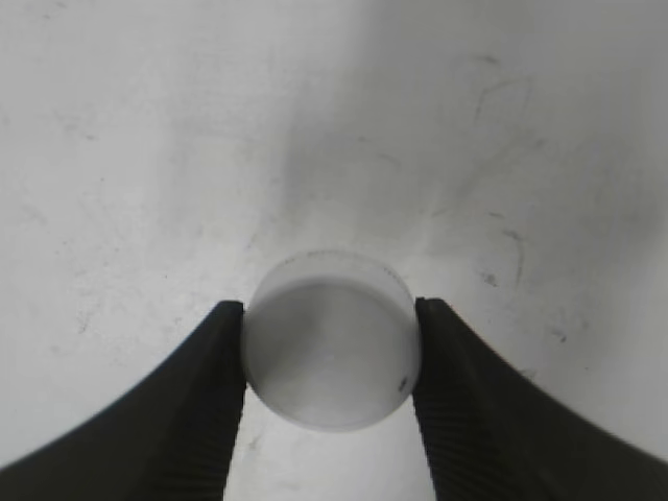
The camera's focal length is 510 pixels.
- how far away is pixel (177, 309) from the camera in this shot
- 16.2 cm
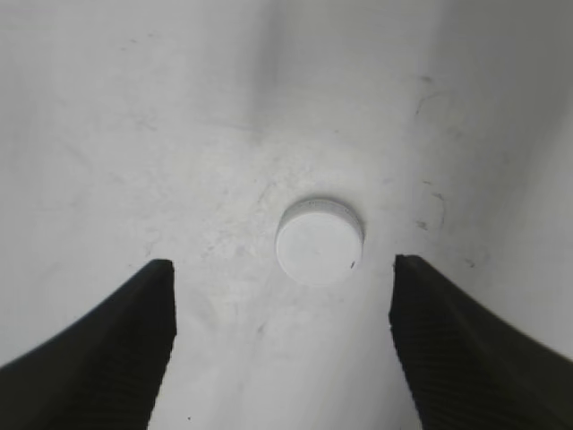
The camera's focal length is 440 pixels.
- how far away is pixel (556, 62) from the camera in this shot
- 16.0 cm
